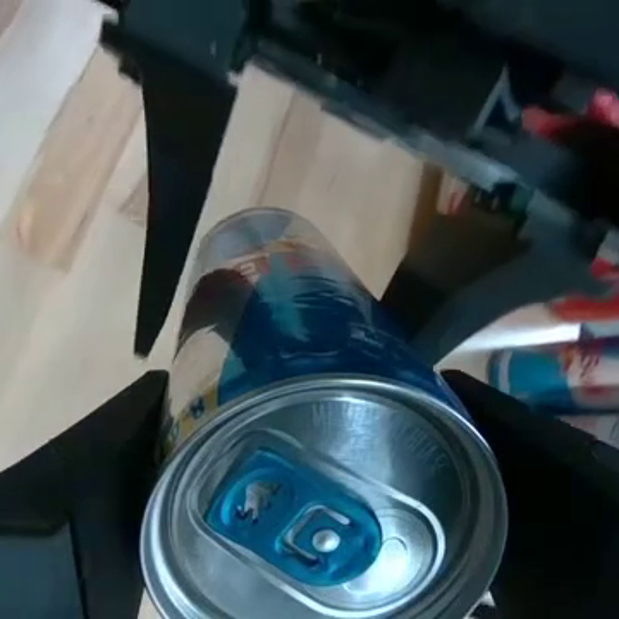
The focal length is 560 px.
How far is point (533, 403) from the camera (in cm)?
40.5
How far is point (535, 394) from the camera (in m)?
0.40
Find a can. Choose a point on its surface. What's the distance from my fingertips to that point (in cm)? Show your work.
Where the fingertips would meet: at (317, 398), depth ~ 10.9 cm
Can: at (327, 514), depth ~ 7.6 cm
Ahead = object depth - fingertip depth = 7.6 - 10.9 = -3.3 cm
Right of the fingertips ~ -0.2 cm
Down from the fingertips ~ 1.0 cm
Distance = sqrt(ahead**2 + right**2 + down**2) = sqrt((-3.3)**2 + (-0.2)**2 + 1.0**2) = 3.5 cm
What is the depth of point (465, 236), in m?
0.15
